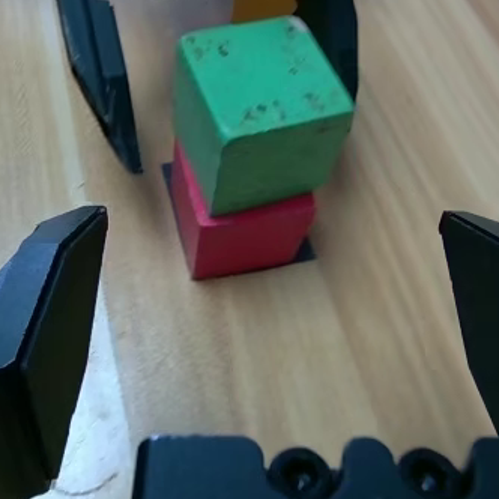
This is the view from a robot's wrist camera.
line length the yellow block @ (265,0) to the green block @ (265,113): 4.6 in
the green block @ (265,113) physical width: 2.2 in
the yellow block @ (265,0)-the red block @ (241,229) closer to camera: the red block
